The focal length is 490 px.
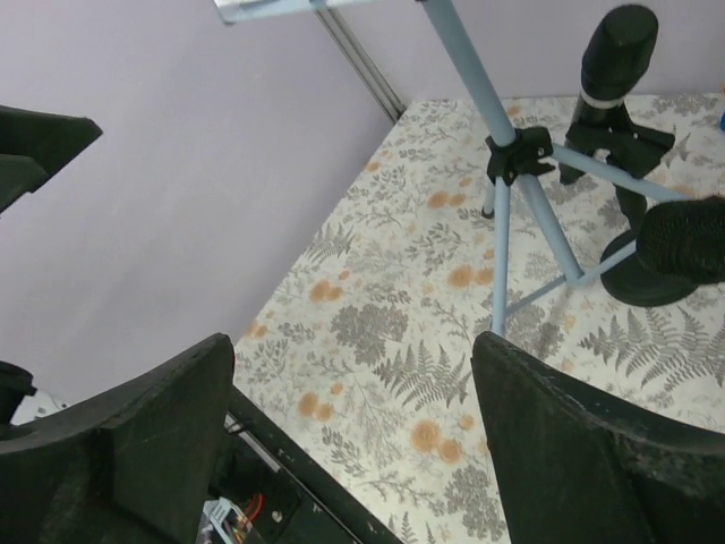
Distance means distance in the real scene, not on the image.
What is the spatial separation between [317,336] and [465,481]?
360 mm

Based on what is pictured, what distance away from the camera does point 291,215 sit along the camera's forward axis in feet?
3.359

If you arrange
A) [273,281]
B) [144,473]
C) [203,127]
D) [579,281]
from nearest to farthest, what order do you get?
[144,473]
[579,281]
[203,127]
[273,281]

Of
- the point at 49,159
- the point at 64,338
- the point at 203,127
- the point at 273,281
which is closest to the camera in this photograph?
the point at 49,159

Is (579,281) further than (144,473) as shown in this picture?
Yes

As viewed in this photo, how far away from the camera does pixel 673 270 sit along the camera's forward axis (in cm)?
26.4

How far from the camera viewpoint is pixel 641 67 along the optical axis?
35.0cm

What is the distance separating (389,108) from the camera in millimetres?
1109

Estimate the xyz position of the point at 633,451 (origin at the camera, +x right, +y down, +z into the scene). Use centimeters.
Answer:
(3.4, 2.3, 6.1)

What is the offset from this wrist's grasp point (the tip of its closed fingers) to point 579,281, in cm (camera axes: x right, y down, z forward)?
(25.5, -0.9, 42.3)

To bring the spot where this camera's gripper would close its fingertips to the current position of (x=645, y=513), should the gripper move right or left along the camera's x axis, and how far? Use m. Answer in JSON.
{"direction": "right", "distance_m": 0.037}

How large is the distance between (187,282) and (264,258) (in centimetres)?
16.4

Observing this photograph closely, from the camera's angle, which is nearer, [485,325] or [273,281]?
[485,325]

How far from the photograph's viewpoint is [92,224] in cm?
78.4

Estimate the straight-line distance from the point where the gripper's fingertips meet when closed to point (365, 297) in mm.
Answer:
670

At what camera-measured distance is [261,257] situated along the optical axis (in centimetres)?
99.8

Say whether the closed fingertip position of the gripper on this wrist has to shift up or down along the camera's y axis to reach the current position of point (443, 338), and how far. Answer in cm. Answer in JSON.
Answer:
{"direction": "down", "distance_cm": 7.2}

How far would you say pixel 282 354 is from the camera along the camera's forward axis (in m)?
0.857

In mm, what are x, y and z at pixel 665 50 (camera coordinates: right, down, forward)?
(404, -295, 655)

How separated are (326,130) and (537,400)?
0.999 m

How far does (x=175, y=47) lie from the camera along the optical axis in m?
0.803

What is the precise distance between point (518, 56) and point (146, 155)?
0.637 meters

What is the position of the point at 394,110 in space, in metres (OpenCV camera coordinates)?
(0.072, -0.365, 1.112)

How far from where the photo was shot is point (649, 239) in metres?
0.273

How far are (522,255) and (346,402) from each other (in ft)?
1.080

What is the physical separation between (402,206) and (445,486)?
0.498m
